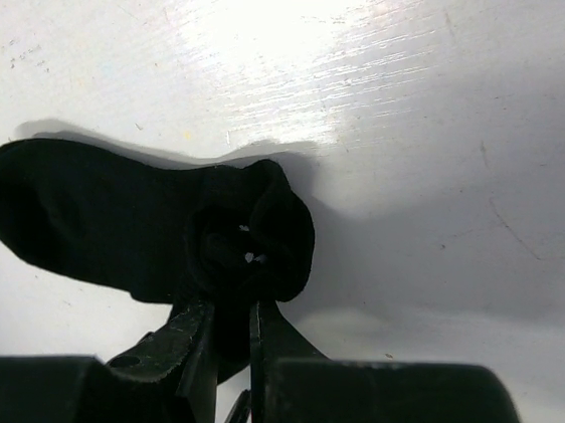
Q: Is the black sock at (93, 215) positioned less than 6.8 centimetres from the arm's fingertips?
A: no
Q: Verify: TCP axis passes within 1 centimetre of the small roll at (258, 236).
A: no
